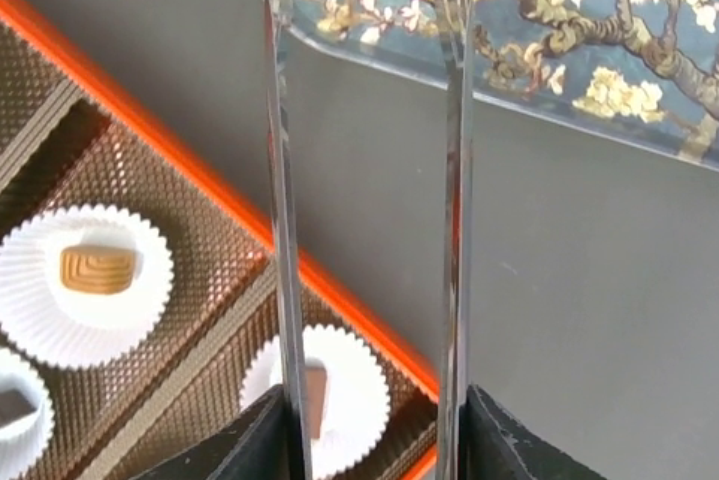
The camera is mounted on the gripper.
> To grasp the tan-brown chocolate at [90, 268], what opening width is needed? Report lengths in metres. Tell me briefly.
Width-wise, the tan-brown chocolate at [90, 268] comes in at 0.029 m.
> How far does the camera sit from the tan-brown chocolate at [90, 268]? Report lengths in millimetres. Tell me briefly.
From the viewpoint of this photo, the tan-brown chocolate at [90, 268] is 251 mm away.
